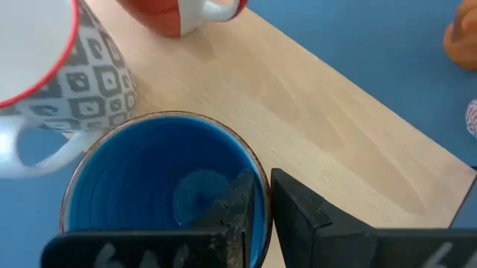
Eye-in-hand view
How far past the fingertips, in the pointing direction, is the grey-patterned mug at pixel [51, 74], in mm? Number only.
11
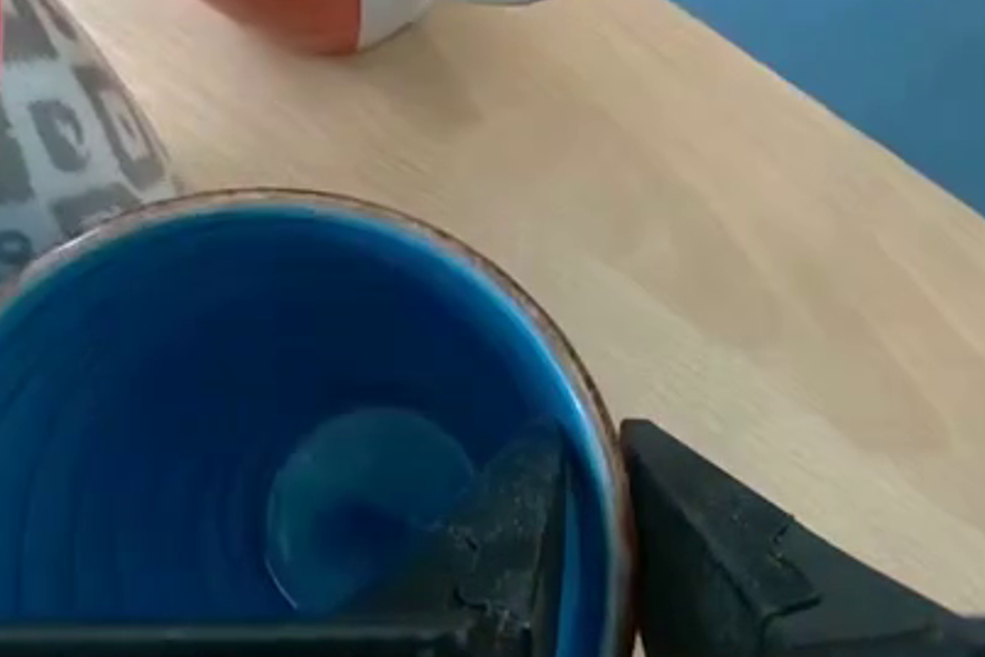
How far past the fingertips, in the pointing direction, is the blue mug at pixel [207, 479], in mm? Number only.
30
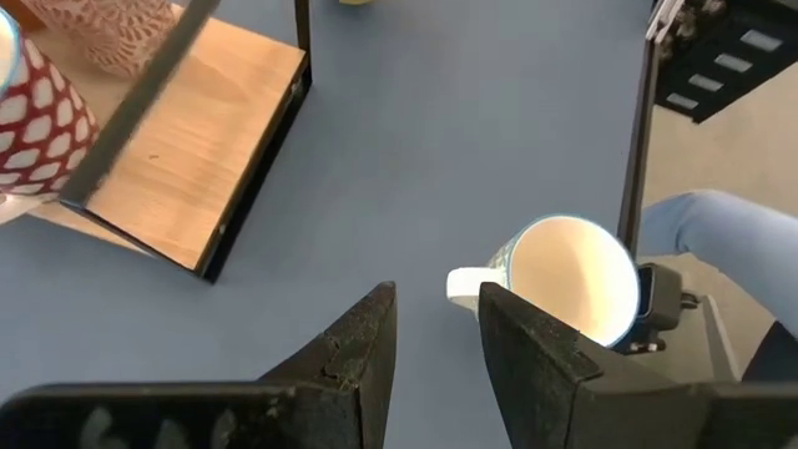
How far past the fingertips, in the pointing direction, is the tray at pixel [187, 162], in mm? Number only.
195
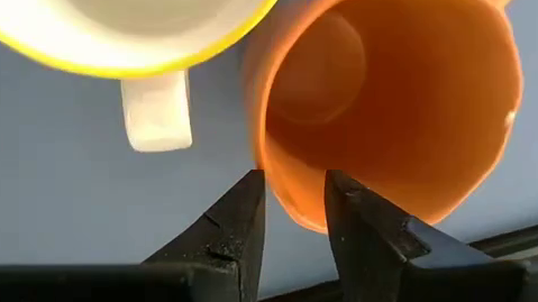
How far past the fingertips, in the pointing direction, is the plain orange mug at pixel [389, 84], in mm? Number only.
81
